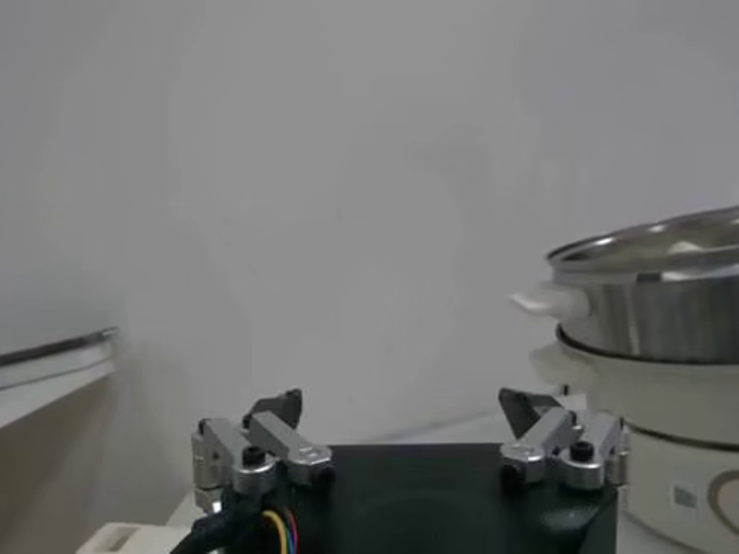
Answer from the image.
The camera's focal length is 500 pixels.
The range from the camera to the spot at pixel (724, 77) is 68 centimetres.
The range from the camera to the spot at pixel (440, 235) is 68 centimetres.
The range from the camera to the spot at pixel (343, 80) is 66 centimetres.
